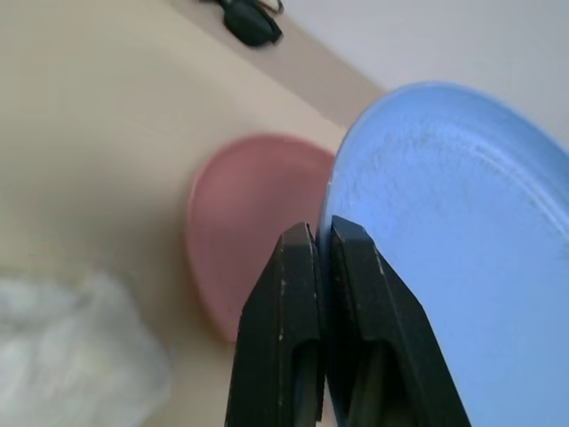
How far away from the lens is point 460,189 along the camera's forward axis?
0.160 m

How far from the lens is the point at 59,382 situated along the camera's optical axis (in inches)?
5.21

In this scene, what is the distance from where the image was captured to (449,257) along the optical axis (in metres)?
0.138

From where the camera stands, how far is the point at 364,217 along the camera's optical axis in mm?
124

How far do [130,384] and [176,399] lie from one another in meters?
0.026

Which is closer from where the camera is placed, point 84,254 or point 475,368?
point 475,368

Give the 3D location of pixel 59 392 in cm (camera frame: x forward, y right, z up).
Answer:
(13.1, -8.4, -6.8)

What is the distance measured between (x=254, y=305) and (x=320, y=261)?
22mm

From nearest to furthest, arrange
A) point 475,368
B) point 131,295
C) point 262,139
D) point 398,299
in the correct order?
point 398,299 → point 475,368 → point 131,295 → point 262,139

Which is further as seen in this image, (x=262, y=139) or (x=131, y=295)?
(x=262, y=139)

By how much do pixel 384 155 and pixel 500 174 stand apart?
0.262ft

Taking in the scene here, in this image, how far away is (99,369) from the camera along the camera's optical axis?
0.139 m

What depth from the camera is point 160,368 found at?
16.3 centimetres

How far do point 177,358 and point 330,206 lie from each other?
126mm

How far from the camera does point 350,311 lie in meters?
0.064

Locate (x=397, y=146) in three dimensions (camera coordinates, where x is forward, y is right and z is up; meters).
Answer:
(0.147, 0.049, 0.028)

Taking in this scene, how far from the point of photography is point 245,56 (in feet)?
1.342

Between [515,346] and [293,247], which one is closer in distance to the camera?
[293,247]

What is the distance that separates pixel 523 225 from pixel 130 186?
0.223 metres

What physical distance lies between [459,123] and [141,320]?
7.13 inches

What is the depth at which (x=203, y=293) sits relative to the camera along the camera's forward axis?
0.640 feet

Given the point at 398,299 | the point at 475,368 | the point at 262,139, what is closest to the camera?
the point at 398,299

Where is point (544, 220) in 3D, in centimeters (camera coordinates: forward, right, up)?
(18.3, 13.9, -0.4)
